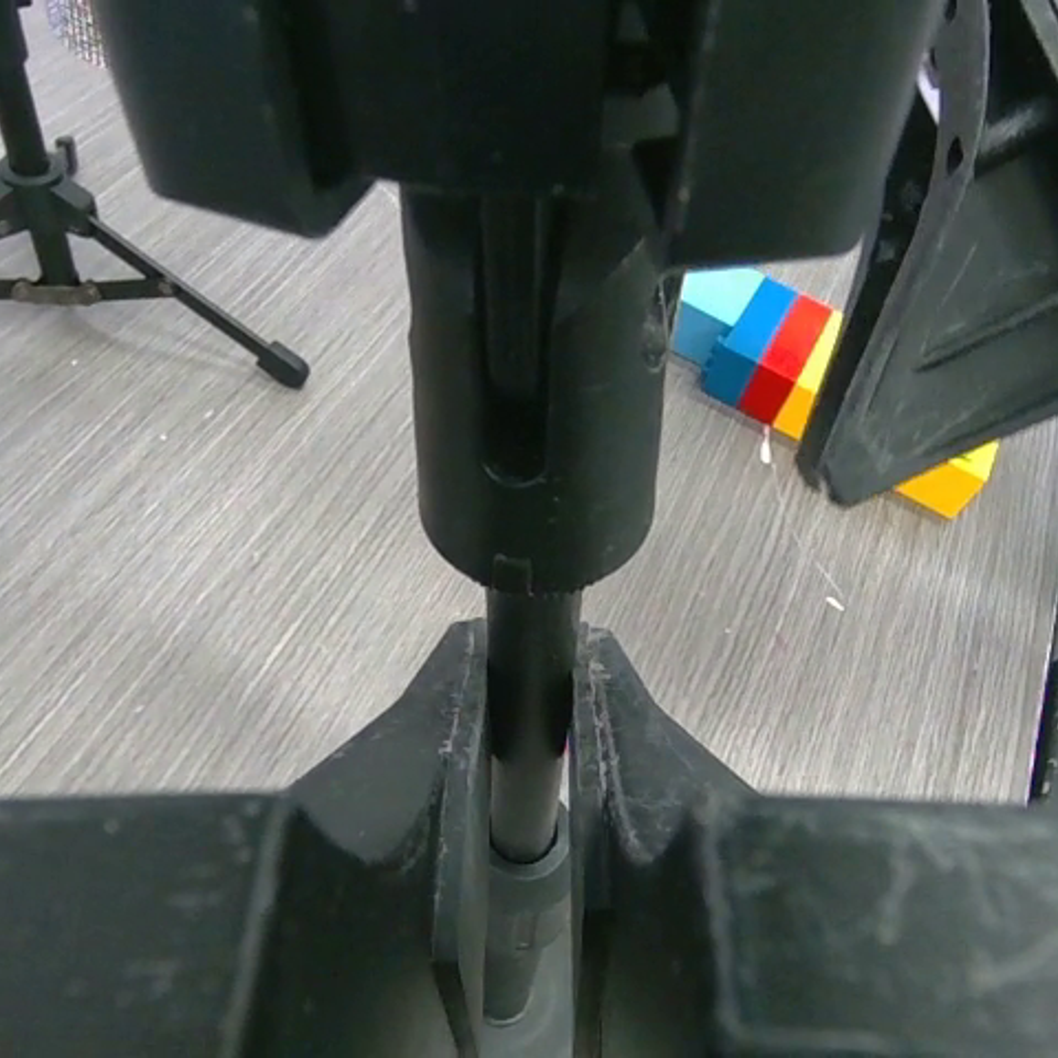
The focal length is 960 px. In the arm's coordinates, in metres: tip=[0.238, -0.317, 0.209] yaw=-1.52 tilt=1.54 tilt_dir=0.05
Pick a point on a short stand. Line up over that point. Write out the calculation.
Short stand: pixel (25, 197)
Where the gripper would land: (434, 961)
Offset right in the image ≈ -0.182 m
Offset up in the image ≈ 0.248 m
Image right, in the arm's axes = (cos(yaw), sin(yaw)) = (cos(-1.52), sin(-1.52)) = (0.051, -0.999)
Image up, in the arm's axes = (-sin(yaw), cos(yaw)) = (0.999, 0.051)
Move = offset right × image right + offset up × image up = -0.182 × (0.051, -0.999) + 0.248 × (0.999, 0.051) = (0.238, 0.194) m
New position = tip + move = (0.238, -0.317) + (0.238, 0.194) = (0.476, -0.123) m
Distance to move = √(0.238² + 0.194²) = 0.307 m
Lined up before moving (within 0.02 m)? 0.307 ≥ 0.02, so no
